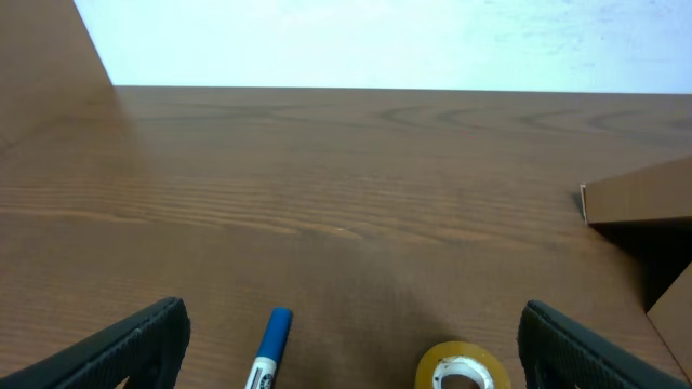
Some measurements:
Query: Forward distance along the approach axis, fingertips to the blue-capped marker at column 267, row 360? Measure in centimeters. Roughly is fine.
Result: Looks like 8 cm.
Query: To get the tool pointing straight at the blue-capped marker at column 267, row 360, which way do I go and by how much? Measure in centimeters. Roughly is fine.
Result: I'd say 5 cm left and 12 cm down.
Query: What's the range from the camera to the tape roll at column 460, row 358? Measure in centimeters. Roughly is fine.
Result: That's 22 cm.
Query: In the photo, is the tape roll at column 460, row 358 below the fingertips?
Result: Yes.
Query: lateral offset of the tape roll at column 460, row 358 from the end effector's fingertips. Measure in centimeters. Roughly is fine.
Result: I'd say 7 cm right.
